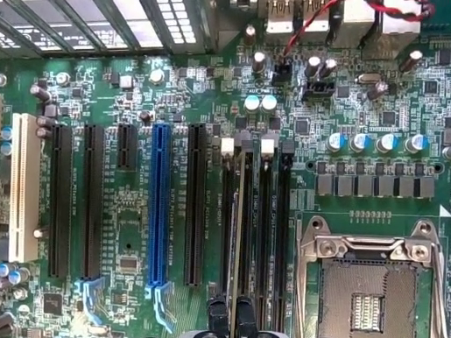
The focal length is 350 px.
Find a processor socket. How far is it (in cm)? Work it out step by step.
Pixel: (373, 302)
Opposite edges: (298, 297), (444, 301)
Apparent span = √((444 − 298)² + (301 − 297)²) = 146 px
Physical span ≈ 7.4 cm
Distance from the camera = focal length × physical span / apparent span = 350 × 7.4 / 146 = 17.7 cm
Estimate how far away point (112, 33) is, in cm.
18.2
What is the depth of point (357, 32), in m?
0.170
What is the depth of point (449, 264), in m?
0.181
